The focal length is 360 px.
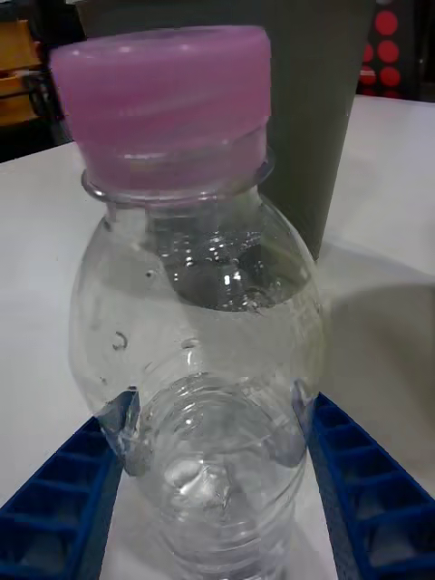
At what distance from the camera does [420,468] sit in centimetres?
20.4

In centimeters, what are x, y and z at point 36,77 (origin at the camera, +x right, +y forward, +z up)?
(-53.1, 105.5, 64.7)

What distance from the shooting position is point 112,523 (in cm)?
19.6

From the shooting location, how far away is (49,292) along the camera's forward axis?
0.368m

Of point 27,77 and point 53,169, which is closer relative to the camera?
point 53,169

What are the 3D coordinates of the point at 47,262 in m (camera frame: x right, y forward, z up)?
(-0.194, 0.414, 0.036)

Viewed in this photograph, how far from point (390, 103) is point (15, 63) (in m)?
1.058

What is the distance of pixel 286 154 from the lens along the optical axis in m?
0.230

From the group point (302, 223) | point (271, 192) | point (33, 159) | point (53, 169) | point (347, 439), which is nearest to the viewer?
point (347, 439)

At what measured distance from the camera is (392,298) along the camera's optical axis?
0.316m

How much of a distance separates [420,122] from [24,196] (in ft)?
2.384

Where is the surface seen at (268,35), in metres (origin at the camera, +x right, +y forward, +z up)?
(0.028, 0.178, 0.130)

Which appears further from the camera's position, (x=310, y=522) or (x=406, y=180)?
(x=406, y=180)

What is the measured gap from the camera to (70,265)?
15.90 inches

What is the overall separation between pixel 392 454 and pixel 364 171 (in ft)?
1.443

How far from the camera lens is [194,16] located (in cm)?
17.0

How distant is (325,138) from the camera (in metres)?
0.241

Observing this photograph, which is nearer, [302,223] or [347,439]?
[347,439]

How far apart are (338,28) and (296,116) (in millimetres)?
47

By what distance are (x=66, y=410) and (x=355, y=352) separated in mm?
220

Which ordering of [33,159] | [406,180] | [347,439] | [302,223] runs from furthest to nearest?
1. [33,159]
2. [406,180]
3. [302,223]
4. [347,439]

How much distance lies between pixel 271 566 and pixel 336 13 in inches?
11.28

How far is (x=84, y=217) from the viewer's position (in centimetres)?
49.9
